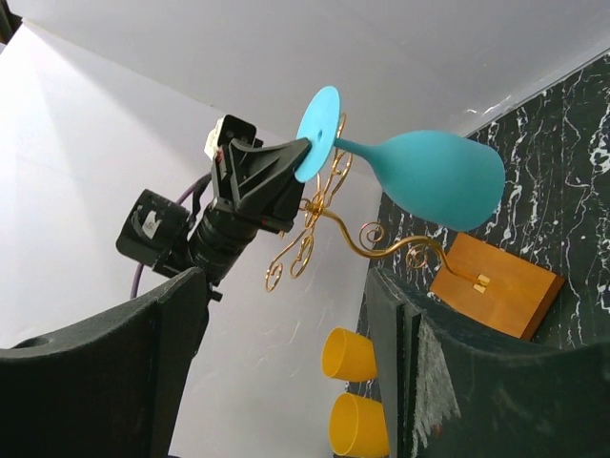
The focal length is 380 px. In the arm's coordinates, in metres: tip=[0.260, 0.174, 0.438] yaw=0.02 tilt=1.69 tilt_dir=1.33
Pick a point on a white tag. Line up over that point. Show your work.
White tag: pixel (217, 142)
Spot straight below the gripper: right of the picture
Offset right in the picture ≈ -0.079 m
Offset up in the picture ≈ 0.277 m
Picture right, in the arm's axes = (cos(yaw), sin(yaw)) = (cos(0.02), sin(0.02)) = (1.000, 0.020)
Picture up, in the arm's axes = (-sin(yaw), cos(yaw)) = (-0.020, 1.000)
Move = offset right × picture right + offset up × picture up = -0.079 × (1.000, 0.020) + 0.277 × (-0.020, 1.000) = (-0.085, 0.275) m
Goal = tip + move = (0.260, 0.174) + (-0.085, 0.275) = (0.175, 0.449) m
Length of the move = √((-0.085)² + 0.275²) = 0.288 m
Lined up before moving (within 0.02 m)? 0.288 ≥ 0.02, so no
